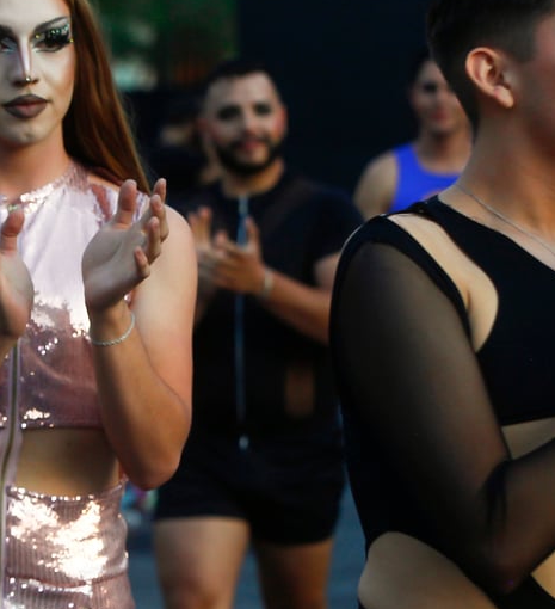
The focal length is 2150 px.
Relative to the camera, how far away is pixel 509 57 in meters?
2.72

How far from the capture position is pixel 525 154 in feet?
9.01

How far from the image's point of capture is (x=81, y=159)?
3.69 m

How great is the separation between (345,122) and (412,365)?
38.2 feet

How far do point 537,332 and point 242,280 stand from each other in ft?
9.47

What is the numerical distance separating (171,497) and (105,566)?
6.98ft

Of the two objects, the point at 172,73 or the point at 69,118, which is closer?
the point at 69,118

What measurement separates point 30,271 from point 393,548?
99 centimetres

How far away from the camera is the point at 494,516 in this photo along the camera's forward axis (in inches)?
97.1

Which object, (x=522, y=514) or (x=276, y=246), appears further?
(x=276, y=246)

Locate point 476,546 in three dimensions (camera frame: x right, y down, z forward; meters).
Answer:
(0.23, 0.28, 2.47)

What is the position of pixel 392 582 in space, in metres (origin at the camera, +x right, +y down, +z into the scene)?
(0.14, 0.35, 2.69)

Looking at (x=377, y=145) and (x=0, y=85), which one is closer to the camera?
(x=0, y=85)

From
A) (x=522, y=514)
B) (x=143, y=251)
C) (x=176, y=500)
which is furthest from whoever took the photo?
(x=176, y=500)

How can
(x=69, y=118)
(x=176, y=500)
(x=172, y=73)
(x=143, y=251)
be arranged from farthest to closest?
(x=172, y=73)
(x=176, y=500)
(x=69, y=118)
(x=143, y=251)

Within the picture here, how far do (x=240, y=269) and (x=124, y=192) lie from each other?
237 centimetres

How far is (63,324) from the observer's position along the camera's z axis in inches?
134

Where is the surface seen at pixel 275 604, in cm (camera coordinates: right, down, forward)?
(-1, 79, 565)

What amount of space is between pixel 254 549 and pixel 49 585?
237 cm

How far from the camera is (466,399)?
2552mm

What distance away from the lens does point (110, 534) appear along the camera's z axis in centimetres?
344

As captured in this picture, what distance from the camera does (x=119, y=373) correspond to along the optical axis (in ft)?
10.5

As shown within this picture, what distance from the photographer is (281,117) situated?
19.7 ft
